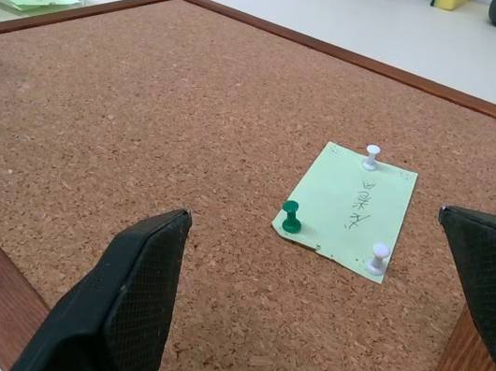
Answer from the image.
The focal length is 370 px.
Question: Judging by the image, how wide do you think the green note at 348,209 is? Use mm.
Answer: 51 millimeters

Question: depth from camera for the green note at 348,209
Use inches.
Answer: 6.6 inches

